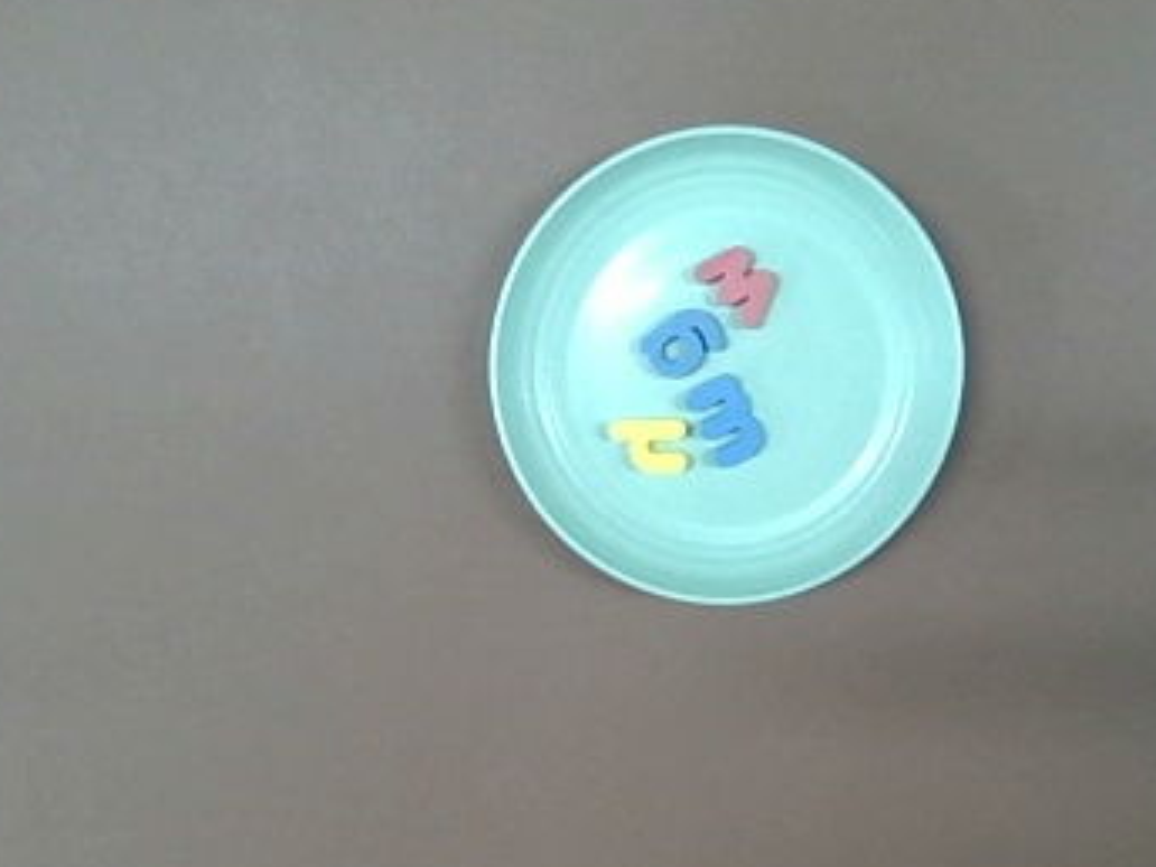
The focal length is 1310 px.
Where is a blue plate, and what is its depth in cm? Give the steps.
Position in the image: (727, 334)
Edge pixels: (727, 129), (727, 603)
Apparent span = 603 - 129 = 474 px
Real span ≈ 19.9 cm
Depth = focal length × real span / apparent span = 1310 × 19.9 / 474 = 55.0 cm
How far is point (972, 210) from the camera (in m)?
0.554
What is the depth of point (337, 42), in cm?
55.2
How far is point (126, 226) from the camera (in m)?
0.572
